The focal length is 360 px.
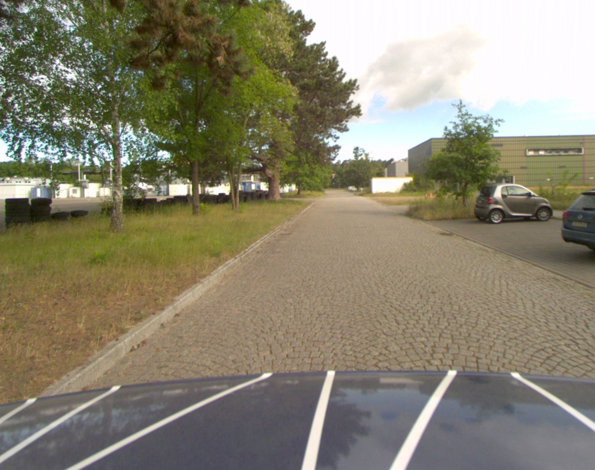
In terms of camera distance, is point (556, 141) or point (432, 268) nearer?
point (432, 268)

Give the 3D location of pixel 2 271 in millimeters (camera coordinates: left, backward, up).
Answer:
(4820, -6579, -548)

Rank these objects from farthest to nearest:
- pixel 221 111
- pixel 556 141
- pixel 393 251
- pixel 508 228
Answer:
pixel 556 141, pixel 221 111, pixel 508 228, pixel 393 251

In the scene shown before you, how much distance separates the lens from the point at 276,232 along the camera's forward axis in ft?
44.2

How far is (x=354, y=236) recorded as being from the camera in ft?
39.5

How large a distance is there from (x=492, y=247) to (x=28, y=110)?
1303 cm

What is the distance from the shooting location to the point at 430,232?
43.0ft

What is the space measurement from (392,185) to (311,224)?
40.4 metres

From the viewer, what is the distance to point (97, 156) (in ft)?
34.9

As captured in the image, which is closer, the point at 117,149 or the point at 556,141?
the point at 117,149

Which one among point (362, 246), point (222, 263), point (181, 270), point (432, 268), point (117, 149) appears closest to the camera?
point (181, 270)

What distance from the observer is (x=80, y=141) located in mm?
10560

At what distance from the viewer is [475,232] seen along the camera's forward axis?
12239mm

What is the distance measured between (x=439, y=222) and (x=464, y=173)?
3789 mm

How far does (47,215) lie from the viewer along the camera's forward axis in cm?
1414

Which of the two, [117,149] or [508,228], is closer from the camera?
[117,149]

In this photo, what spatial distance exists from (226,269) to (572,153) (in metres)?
78.1

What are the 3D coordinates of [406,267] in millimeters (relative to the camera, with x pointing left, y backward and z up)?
(-2279, -7272, -658)

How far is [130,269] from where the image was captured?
20.8 feet

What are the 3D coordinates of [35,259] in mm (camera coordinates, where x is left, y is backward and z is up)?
(5151, -7828, -433)

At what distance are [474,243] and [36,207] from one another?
15127mm

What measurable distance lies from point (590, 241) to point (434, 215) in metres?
9.93

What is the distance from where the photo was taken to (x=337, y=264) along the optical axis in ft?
25.9
